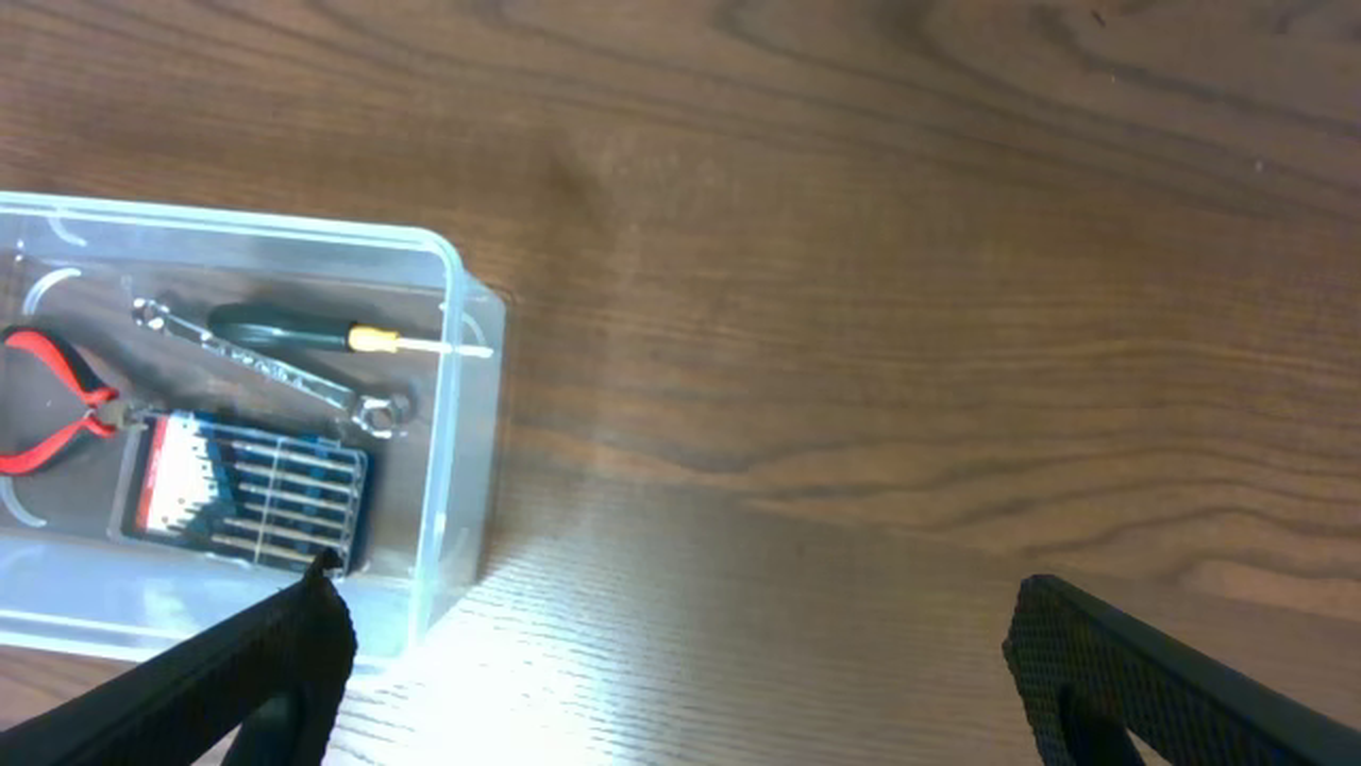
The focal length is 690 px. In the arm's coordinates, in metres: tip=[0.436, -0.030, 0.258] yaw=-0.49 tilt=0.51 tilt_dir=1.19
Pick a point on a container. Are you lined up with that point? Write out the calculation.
Container: pixel (107, 596)
Spot straight below the gripper: (706, 489)
Gap right in the image ≈ -0.313 m
Gap up in the image ≈ -0.061 m
Image right, in the arm's axes = (cos(yaw), sin(yaw)) = (cos(-0.49), sin(-0.49)) = (0.882, -0.471)
Image up, in the arm's axes = (-sin(yaw), cos(yaw)) = (0.471, 0.882)
Move = gap right * image right + gap up * image up = -0.313 * (0.882, -0.471) + (-0.061) * (0.471, 0.882) = (-0.305, 0.094) m
Target = tip + move = (0.436, -0.030) + (-0.305, 0.094) = (0.131, 0.064) m
Distance to move = sqrt((-0.305)^2 + 0.094^2) = 0.319 m
Lined up (within 0.02 m)? 0.319 >= 0.02, so no
